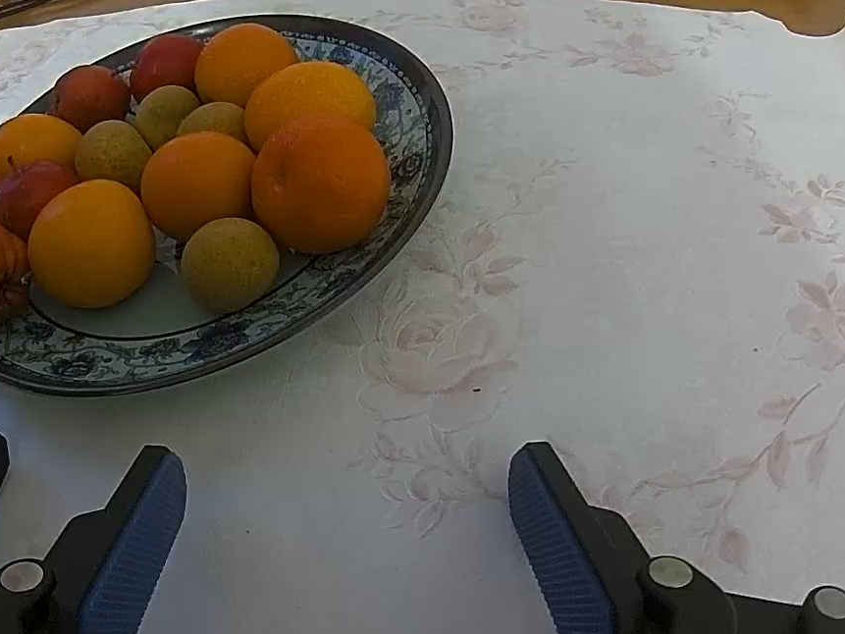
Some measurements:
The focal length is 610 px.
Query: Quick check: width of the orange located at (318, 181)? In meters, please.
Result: 0.034 meters
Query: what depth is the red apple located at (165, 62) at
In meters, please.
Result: 0.197 meters
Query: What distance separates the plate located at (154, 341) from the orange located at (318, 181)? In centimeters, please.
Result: 5.8 centimeters
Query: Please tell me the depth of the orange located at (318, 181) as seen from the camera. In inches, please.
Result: 5.5 inches
